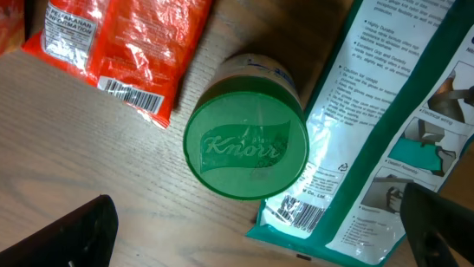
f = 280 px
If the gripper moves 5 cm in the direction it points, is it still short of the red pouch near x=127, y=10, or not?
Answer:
yes
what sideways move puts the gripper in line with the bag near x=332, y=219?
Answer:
right: 7.1 cm
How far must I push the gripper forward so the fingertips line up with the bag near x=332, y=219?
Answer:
roughly 11.3 cm
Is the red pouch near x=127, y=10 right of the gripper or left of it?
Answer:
left
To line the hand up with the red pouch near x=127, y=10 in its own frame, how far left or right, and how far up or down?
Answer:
left: 7.5 cm and up: 5.5 cm
